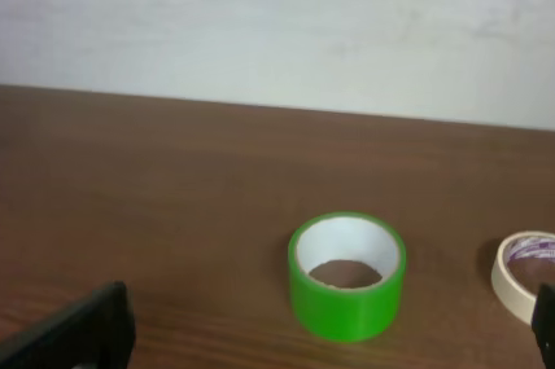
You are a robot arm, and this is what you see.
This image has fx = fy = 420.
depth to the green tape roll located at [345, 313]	11.4 inches
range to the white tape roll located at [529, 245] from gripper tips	13.3 inches
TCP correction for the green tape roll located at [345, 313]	0.2 inches right / 6.0 inches down
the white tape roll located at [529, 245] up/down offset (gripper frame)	6.5 inches down
